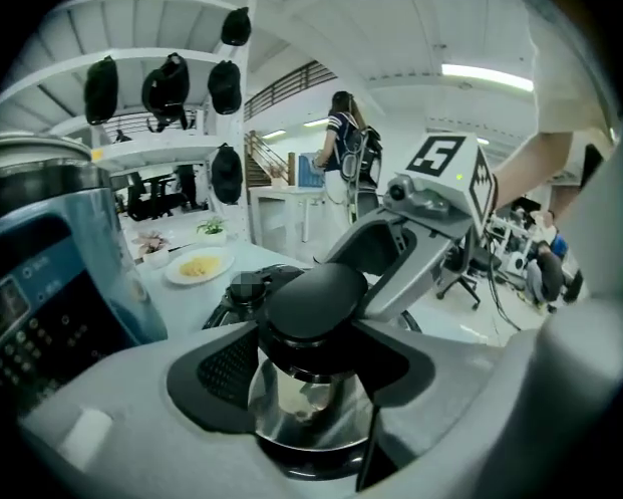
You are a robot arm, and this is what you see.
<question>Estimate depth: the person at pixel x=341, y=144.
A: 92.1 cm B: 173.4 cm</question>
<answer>A</answer>
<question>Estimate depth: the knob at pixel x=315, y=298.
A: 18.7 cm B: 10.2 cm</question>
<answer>B</answer>
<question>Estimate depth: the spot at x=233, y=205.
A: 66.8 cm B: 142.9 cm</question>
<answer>A</answer>
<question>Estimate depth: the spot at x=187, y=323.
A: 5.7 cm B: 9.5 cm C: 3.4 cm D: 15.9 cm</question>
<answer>D</answer>
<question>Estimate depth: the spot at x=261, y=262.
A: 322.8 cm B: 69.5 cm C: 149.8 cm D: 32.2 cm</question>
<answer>D</answer>
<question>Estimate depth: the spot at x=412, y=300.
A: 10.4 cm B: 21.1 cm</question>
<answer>A</answer>
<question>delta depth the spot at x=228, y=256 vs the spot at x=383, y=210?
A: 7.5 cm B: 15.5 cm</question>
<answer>B</answer>
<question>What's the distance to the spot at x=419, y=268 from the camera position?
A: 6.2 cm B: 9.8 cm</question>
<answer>B</answer>
